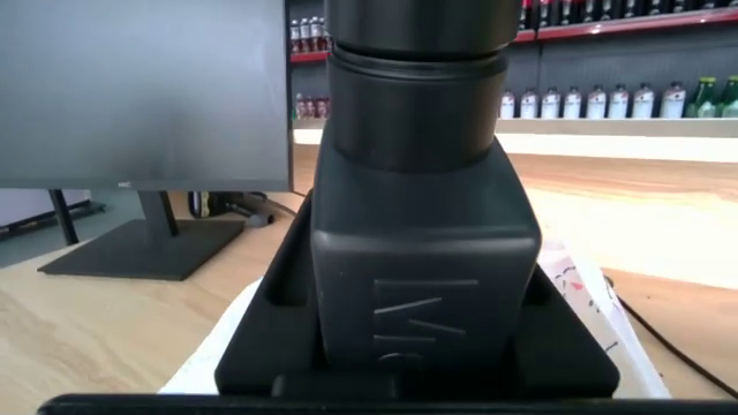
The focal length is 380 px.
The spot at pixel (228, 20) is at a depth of 48.9 centimetres.
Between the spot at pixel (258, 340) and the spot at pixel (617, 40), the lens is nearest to the spot at pixel (258, 340).
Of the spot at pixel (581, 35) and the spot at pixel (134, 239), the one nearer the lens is the spot at pixel (134, 239).
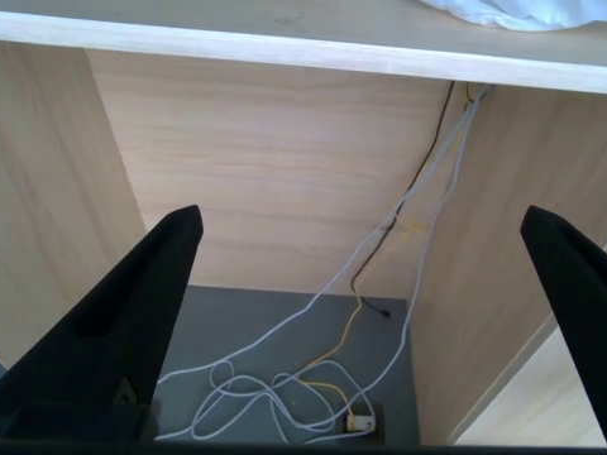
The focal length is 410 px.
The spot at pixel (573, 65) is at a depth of 24.8 centimetres.
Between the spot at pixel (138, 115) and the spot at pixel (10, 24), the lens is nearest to the spot at pixel (10, 24).
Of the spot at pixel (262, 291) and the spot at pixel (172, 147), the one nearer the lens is the spot at pixel (172, 147).
